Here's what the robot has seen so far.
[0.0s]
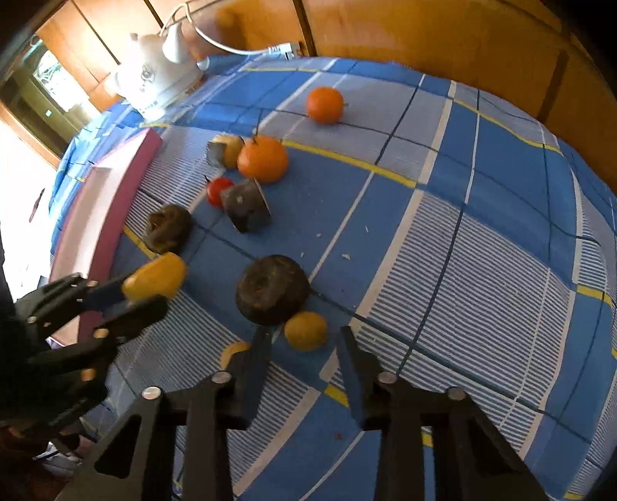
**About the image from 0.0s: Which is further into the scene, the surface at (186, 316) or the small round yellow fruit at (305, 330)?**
surface at (186, 316)

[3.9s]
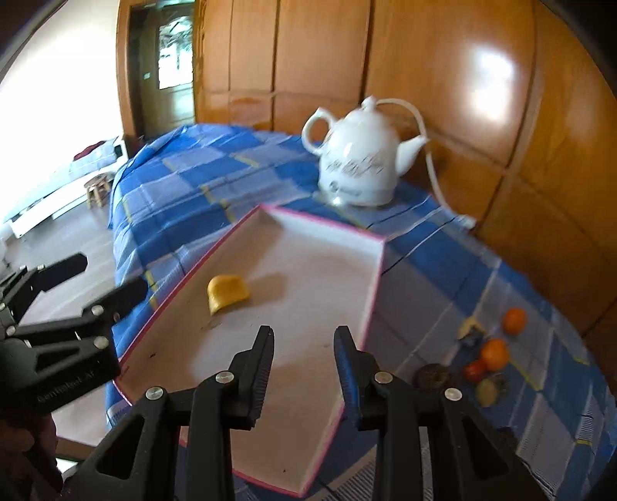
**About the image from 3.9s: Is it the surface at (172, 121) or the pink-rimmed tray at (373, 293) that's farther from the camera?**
surface at (172, 121)

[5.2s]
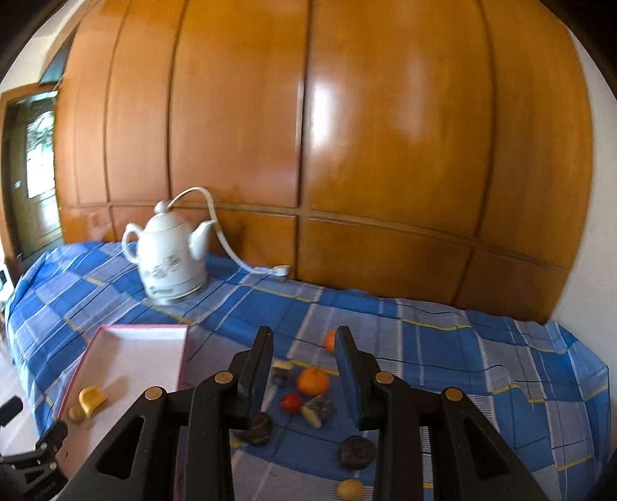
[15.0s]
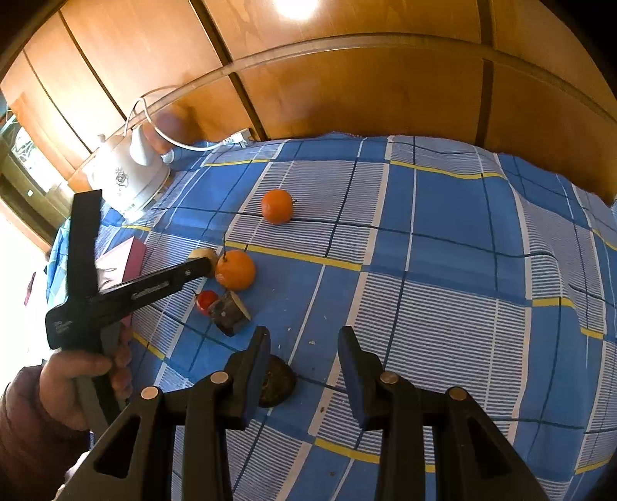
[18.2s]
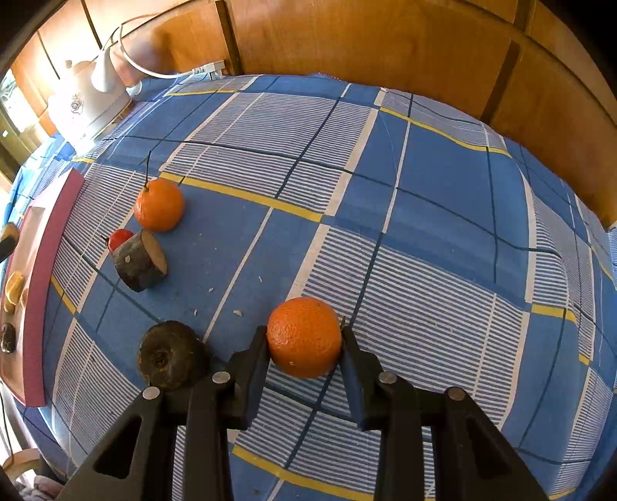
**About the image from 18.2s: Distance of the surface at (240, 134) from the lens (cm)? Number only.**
19.3

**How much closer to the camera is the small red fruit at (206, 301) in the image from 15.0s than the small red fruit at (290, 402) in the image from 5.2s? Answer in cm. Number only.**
3.6

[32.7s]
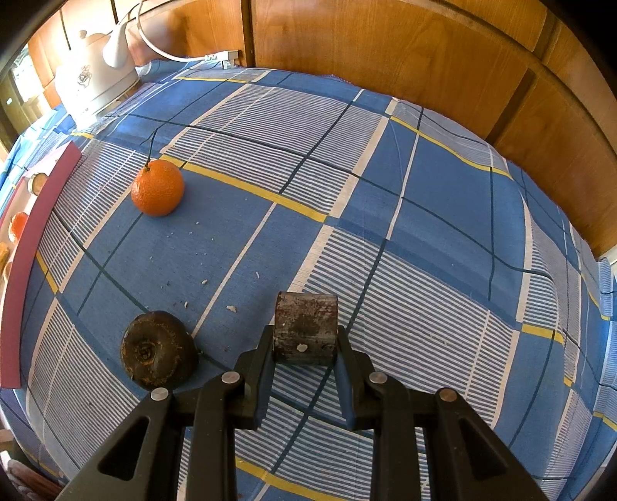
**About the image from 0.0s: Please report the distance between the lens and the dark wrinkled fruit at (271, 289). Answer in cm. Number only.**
12.9

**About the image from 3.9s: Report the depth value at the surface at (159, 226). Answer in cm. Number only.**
33.1

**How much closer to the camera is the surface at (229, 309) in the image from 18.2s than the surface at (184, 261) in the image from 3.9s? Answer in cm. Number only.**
12.4

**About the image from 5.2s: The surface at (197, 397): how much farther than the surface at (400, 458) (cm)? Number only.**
2.2

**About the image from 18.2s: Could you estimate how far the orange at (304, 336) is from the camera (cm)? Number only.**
9.6

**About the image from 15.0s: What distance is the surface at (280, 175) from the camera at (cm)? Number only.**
30.9

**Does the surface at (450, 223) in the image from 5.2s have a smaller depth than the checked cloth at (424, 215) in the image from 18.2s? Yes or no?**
No

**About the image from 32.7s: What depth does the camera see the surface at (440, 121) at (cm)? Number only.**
21.5

